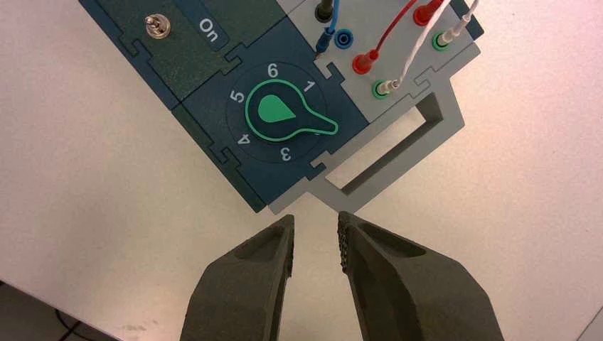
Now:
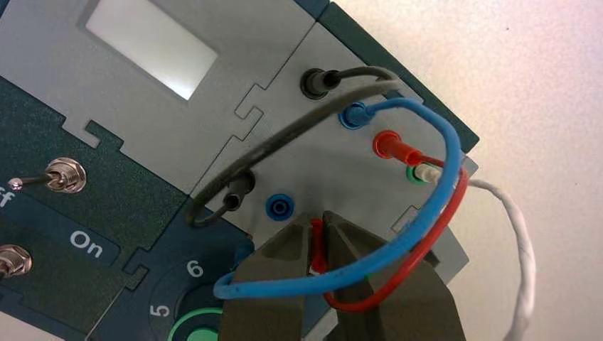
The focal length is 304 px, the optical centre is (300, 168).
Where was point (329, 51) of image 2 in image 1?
out of view
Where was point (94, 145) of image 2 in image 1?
out of view
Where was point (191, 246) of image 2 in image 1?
[276, 52]
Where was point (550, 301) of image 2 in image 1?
[526, 260]
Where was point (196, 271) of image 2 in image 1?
[273, 73]
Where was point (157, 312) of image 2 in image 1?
[235, 97]
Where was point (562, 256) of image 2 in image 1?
[542, 218]
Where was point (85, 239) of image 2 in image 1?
[209, 25]
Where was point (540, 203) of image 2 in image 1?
[528, 161]
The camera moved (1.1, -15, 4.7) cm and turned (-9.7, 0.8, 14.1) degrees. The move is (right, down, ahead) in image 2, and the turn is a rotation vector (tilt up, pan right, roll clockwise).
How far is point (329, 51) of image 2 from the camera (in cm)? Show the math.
Match in image 1: out of view, so can't triangulate
Estimated depth ~ 13.4 cm
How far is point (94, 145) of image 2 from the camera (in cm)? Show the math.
Match in image 1: out of view, so can't triangulate
Estimated depth ~ 13.5 cm
